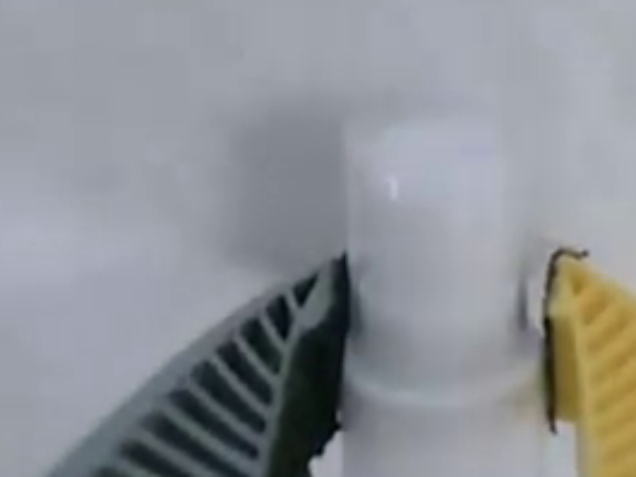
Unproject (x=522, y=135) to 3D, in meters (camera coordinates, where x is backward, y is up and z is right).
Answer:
(-0.125, 0.012, 0.024)

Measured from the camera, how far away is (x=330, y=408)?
119mm

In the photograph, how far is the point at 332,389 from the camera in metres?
0.12

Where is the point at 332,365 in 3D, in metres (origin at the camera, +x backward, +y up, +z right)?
(-0.120, -0.014, 0.002)

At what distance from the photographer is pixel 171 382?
4.30 inches

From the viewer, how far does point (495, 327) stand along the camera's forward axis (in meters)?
0.12

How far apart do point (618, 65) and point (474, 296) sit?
32 mm

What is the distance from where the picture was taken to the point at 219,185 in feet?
0.44

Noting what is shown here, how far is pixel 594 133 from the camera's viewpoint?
0.12 metres

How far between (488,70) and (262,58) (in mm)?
26

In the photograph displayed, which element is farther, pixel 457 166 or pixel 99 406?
pixel 99 406

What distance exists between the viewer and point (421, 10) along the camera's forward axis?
0.12 metres

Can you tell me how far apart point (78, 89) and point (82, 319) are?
30mm

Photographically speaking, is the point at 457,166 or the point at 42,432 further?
the point at 42,432

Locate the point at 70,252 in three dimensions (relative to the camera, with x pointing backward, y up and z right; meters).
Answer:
(-0.140, -0.001, -0.030)

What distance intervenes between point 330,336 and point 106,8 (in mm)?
46

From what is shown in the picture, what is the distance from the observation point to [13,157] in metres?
0.14

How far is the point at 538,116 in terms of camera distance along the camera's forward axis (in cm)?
12.4
